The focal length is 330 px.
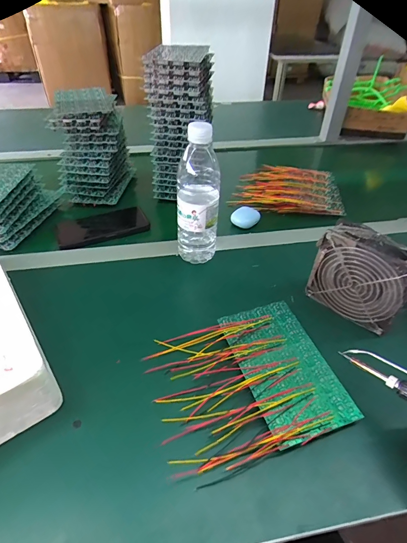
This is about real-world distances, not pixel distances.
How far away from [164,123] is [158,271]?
0.874 ft

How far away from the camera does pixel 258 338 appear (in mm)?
427

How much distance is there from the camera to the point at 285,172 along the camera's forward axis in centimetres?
76.4

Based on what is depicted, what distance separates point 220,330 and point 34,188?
1.583 ft

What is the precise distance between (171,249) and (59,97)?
1.329 feet

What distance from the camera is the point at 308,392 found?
1.231 feet

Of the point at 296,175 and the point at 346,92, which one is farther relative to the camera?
the point at 346,92

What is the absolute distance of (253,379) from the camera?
38.5 cm

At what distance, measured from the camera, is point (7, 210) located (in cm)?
56.7

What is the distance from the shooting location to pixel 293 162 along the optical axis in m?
1.005

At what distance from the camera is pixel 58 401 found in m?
0.361

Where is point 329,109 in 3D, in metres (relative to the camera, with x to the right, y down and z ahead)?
(0.364, -0.466, 0.948)

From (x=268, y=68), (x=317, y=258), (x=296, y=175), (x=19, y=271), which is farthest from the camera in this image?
(x=268, y=68)

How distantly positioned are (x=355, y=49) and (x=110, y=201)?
0.702 m

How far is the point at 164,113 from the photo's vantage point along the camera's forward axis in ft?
1.895

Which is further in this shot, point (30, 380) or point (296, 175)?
point (296, 175)

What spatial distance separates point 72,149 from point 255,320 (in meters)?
0.492

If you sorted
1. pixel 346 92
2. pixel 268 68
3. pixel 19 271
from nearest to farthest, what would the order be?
pixel 19 271
pixel 346 92
pixel 268 68

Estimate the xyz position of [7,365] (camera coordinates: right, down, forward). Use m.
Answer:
(-0.227, 0.109, 0.381)

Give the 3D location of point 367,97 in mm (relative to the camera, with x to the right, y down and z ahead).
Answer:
(526, -558, 1053)

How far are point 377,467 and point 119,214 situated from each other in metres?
0.596

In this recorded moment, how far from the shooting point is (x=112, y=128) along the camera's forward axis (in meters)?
0.645

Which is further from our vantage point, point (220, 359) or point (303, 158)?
point (303, 158)
